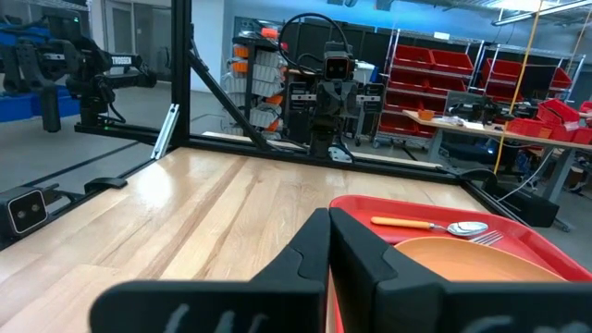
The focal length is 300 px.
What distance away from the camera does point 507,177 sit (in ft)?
11.010

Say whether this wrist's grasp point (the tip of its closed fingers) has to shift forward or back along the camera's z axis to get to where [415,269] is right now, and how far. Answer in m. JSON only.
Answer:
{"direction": "back", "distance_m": 0.047}

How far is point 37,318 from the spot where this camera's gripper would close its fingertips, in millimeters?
300

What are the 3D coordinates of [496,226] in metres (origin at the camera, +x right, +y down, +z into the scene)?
(0.350, 0.104, 0.521)

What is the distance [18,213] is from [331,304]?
371 millimetres

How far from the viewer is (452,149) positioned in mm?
2989

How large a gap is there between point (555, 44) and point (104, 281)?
17.841 feet

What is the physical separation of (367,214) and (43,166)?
9.518 feet

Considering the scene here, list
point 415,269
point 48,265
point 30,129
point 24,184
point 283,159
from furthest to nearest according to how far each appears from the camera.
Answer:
point 30,129, point 24,184, point 283,159, point 48,265, point 415,269

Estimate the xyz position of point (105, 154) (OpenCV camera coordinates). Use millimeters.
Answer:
(-1710, -111, 2652)

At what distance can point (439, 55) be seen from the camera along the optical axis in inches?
141.36

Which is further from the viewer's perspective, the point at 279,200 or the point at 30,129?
the point at 30,129

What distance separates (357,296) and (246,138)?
0.814m

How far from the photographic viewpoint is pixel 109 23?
436.7cm

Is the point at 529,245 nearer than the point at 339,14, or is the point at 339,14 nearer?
the point at 529,245

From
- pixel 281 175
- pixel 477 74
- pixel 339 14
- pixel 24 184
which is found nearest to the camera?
pixel 281 175

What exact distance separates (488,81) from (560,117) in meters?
1.384

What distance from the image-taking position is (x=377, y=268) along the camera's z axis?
62mm

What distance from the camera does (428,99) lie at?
145.49 inches

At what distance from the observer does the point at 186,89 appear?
0.710 metres

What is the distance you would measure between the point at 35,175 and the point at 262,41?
2016 mm

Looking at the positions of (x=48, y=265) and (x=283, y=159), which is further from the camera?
(x=283, y=159)

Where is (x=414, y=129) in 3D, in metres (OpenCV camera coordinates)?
(1.526, -0.496, 3.863)

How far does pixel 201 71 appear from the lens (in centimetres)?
69.4

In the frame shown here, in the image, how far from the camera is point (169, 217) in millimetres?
436

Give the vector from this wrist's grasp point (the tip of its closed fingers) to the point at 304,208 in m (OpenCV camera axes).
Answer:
(0.003, 0.053, 0.410)

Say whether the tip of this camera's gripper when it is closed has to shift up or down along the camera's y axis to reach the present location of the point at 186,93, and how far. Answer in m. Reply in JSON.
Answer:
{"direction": "up", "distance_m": 0.194}
